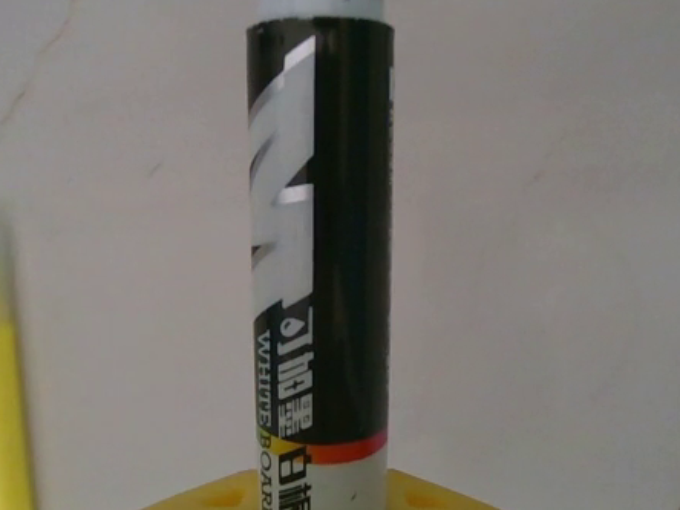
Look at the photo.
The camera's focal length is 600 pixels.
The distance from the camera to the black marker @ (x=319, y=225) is 63 millimetres.
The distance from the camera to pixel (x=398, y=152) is 186 millimetres.
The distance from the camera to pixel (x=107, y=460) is 208 millimetres.
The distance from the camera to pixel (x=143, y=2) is 204 millimetres.
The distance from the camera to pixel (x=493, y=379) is 181 millimetres.
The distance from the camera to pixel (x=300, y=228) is 63 millimetres.
